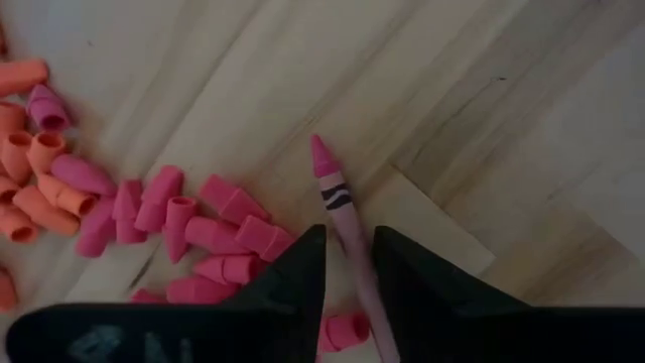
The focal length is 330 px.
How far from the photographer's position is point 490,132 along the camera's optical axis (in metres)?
0.09

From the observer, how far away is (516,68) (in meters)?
0.09

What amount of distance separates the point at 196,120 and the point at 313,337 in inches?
3.06

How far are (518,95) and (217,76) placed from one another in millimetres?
89

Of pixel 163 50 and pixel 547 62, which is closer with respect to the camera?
pixel 547 62

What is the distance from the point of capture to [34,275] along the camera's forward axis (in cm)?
13.5

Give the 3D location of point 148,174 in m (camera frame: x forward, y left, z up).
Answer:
(0.116, 0.063, 0.003)

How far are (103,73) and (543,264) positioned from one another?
15.5 centimetres

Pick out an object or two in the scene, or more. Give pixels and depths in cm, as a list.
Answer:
- magenta crayon (338, 202): 9.9 cm

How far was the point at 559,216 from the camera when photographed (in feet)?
0.28

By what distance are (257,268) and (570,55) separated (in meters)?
0.10

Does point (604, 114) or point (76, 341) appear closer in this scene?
point (76, 341)

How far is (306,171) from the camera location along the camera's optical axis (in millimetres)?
102

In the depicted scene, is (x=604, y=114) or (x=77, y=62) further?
(x=77, y=62)

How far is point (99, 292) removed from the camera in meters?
0.13

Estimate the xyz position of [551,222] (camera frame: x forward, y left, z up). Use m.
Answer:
(0.088, -0.062, -0.010)

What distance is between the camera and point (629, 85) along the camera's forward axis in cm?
8.0

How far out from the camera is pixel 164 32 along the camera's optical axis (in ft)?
0.35
